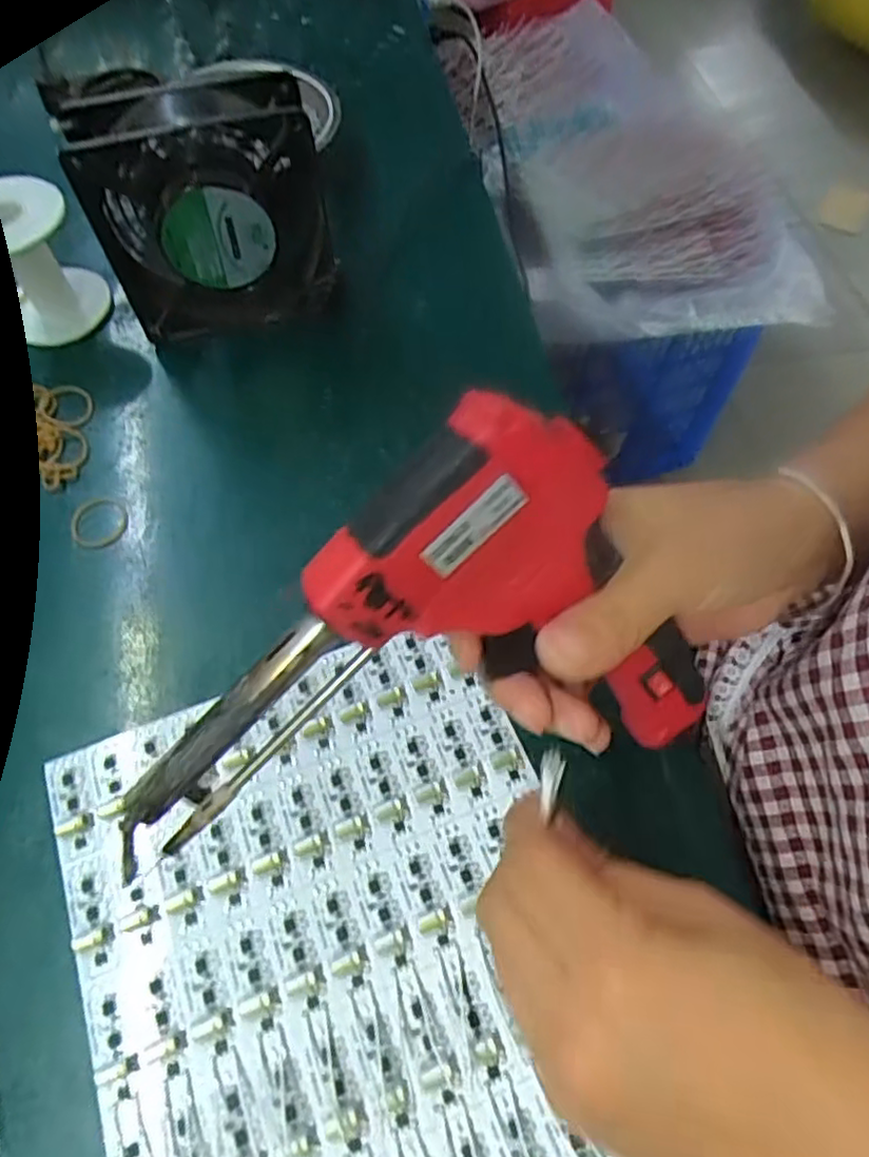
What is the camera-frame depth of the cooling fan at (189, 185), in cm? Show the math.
Opposite edges: (45, 110), (340, 110)
Physical span across the line of sight ≈ 16.8 cm
Apparent span = 340 − 45 = 295 px
Focal length ≈ 690 px
Distance = focal length × physical span ÷ apparent span = 690 × 16.8 ÷ 295 = 39.3 cm
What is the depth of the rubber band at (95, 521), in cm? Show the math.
Opposite edges: (70, 525), (128, 525)
Physical span across the line of sight ≈ 3.1 cm
Apparent span = 128 − 70 = 58 px
Distance = focal length × physical span ÷ apparent span = 690 × 3.1 ÷ 58 = 36.9 cm
